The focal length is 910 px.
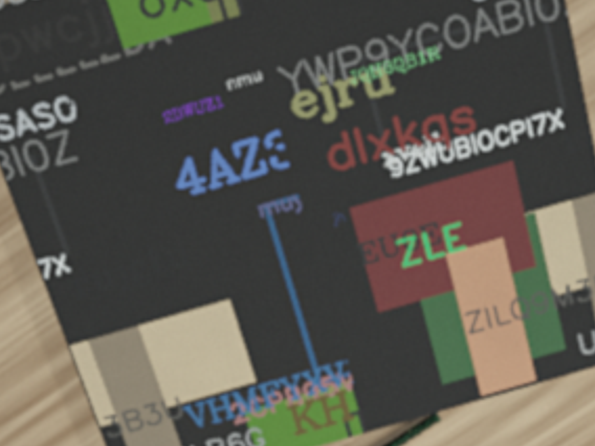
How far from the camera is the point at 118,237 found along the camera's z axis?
26.7 cm

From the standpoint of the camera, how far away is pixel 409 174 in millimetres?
268

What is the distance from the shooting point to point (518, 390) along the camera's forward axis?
0.305 m

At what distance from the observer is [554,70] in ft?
0.859

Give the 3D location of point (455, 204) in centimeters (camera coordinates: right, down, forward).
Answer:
(4.7, -0.6, 27.2)

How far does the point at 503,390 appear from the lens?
0.292 meters

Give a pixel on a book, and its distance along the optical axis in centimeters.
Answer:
(269, 93), 25.7 centimeters

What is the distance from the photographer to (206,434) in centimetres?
28.8

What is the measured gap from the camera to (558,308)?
285 mm

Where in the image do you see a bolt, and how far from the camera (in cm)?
(397, 442), 30.2 cm

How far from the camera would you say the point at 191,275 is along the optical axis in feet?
0.892
